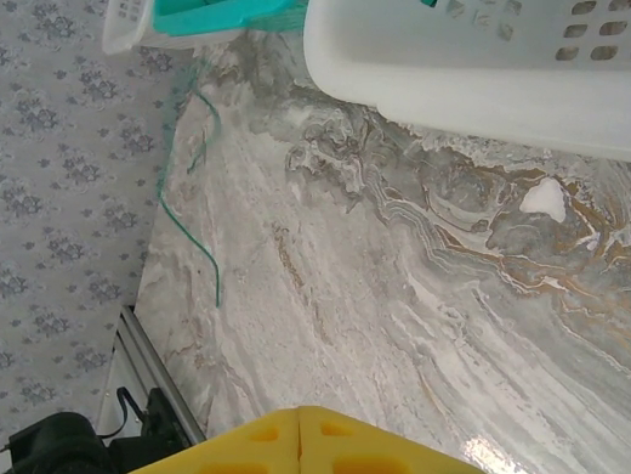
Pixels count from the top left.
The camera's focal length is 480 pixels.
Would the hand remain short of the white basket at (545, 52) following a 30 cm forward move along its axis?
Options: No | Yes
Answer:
No
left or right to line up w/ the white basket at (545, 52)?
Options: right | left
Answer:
right
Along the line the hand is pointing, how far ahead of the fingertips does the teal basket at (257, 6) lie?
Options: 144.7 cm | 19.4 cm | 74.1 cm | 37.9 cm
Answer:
19.4 cm
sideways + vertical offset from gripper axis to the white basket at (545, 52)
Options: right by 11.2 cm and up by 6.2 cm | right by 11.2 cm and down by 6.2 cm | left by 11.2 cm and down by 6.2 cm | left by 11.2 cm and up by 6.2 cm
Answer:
right by 11.2 cm and up by 6.2 cm
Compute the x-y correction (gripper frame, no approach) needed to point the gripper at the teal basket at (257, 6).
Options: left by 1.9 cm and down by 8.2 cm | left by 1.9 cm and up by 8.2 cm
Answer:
left by 1.9 cm and up by 8.2 cm
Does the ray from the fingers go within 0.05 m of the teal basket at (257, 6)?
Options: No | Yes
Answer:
No
